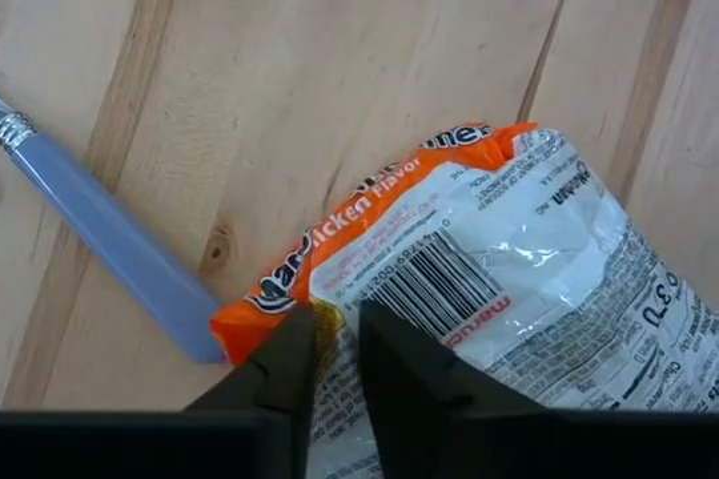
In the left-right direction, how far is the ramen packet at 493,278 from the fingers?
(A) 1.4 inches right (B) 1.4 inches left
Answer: A
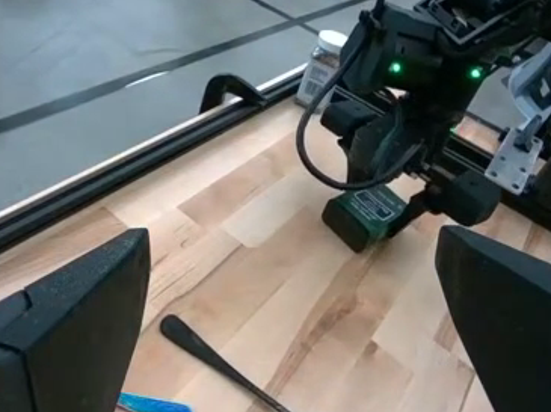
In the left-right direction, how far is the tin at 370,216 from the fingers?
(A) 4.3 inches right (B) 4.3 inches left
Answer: A
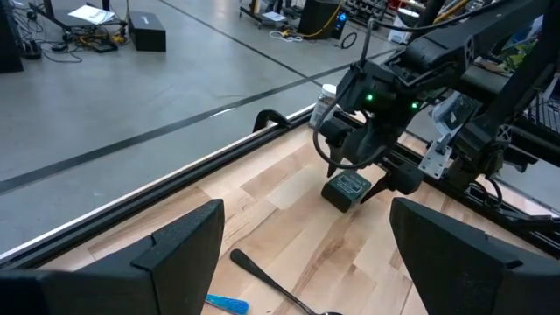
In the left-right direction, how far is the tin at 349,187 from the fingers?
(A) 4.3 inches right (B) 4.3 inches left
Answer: A
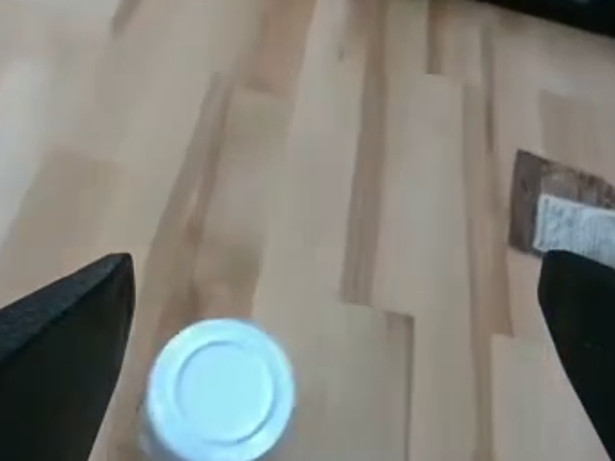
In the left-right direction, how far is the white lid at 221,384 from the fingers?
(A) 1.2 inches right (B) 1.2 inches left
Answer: B
